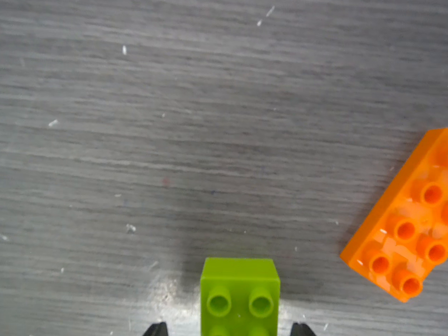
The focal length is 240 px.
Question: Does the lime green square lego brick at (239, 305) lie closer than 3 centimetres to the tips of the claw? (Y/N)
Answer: Y

